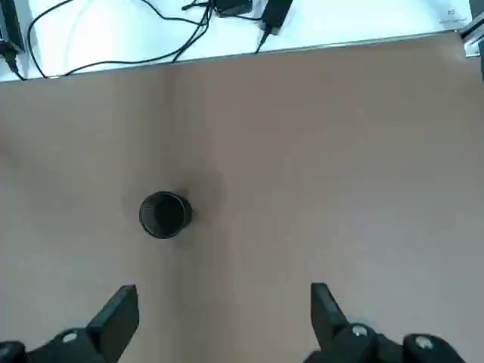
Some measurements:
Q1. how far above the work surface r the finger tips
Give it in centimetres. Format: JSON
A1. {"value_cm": 49.7}

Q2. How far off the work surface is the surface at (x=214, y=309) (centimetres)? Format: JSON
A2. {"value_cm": 0.0}

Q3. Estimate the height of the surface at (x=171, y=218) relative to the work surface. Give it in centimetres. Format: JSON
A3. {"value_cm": 1.7}

